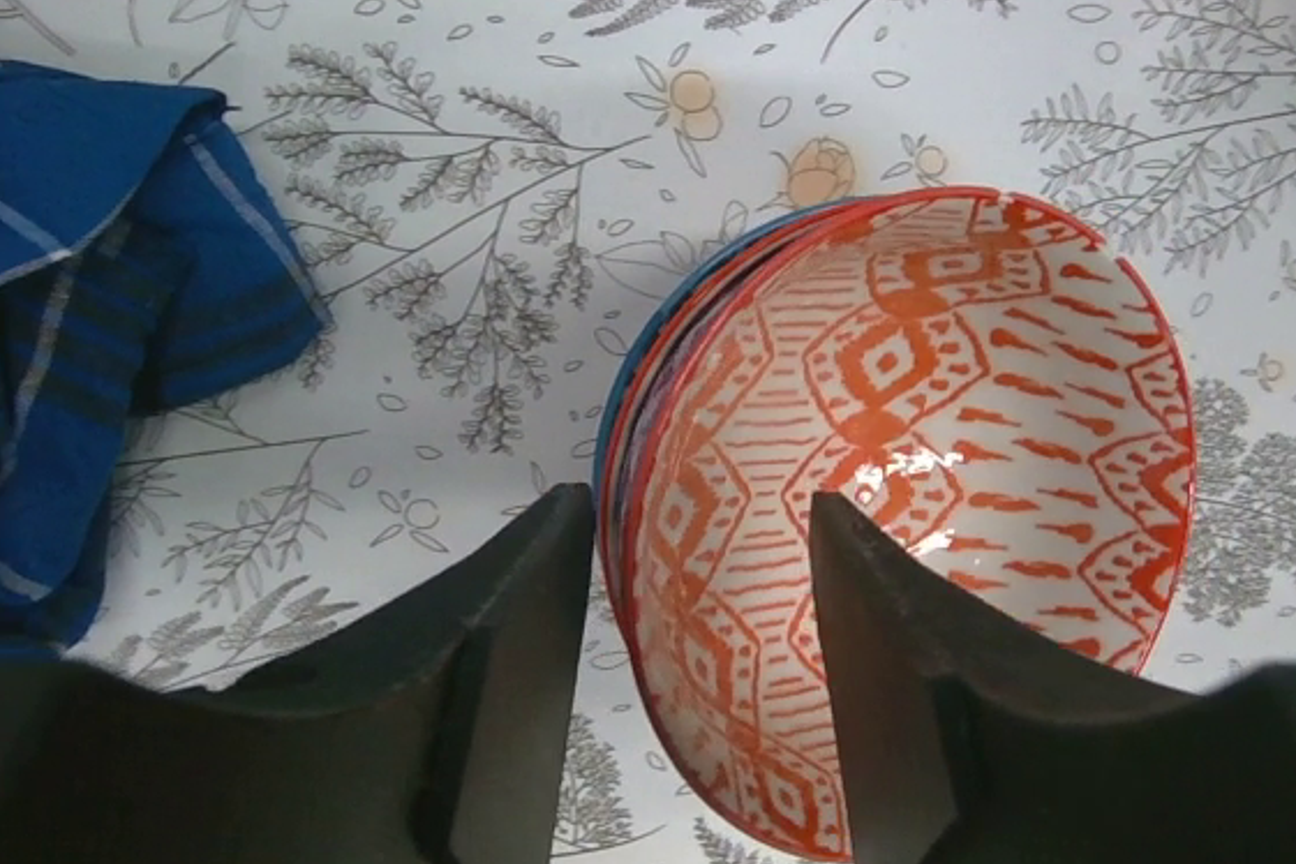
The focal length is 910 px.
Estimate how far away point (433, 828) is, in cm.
6.4
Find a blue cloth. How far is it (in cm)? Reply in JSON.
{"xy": [149, 285], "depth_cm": 18.8}
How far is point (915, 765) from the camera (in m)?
0.07
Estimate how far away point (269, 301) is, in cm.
20.2
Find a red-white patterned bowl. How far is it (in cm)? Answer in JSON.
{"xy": [948, 361], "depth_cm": 18.5}
